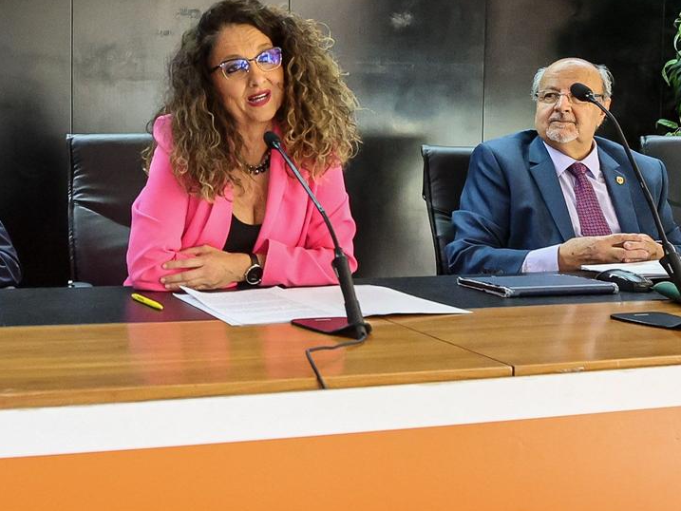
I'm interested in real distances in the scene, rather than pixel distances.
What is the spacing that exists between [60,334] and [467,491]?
0.54 m

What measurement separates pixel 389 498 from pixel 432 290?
0.82 meters

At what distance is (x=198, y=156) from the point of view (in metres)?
2.20

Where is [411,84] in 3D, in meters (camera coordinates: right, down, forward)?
(0.28, -0.74, 4.54)

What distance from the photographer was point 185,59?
7.78 ft

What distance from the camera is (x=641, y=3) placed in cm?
499

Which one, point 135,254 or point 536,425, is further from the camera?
point 135,254

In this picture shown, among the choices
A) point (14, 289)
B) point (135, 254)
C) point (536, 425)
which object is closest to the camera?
point (536, 425)

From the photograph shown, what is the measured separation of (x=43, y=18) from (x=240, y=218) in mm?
2075

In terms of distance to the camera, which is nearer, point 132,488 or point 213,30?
point 132,488

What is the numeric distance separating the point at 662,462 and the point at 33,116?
3221mm

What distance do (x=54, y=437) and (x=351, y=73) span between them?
362 cm

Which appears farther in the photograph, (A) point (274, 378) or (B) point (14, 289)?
(B) point (14, 289)

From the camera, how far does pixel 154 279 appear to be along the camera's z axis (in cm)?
209

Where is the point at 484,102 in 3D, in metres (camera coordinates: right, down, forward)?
(0.60, -0.67, 4.67)

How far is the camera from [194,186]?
2197mm

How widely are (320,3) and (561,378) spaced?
344cm

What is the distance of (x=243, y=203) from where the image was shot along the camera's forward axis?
7.42 feet

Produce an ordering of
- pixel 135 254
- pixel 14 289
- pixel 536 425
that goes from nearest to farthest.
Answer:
pixel 536 425 → pixel 14 289 → pixel 135 254

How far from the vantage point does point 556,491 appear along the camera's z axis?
1.11 meters

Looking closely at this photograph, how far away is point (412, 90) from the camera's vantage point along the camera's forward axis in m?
4.55

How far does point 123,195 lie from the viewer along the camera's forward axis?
2754mm

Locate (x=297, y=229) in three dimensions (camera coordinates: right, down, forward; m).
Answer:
(-0.10, -0.06, 2.24)
